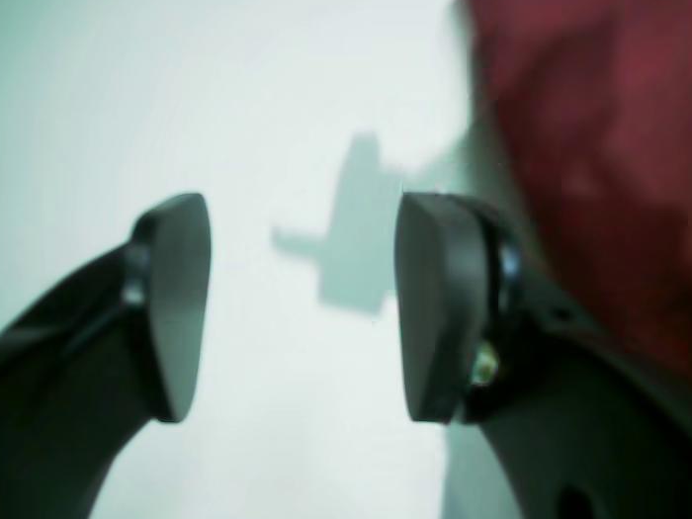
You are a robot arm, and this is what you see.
Comparing how far pixel (18, 202) and the pale table at (228, 59) are from the camera, the nearer is the pale table at (228, 59).
The real-world distance between pixel (18, 202) and pixel (249, 83) is approximately 9 in.
Measured from the camera, pixel (676, 263) is 7 in away.
Of pixel (491, 32) and pixel (261, 100), the one sitting further away is pixel (261, 100).
Pixel (568, 175) is at a depth of 8 in.
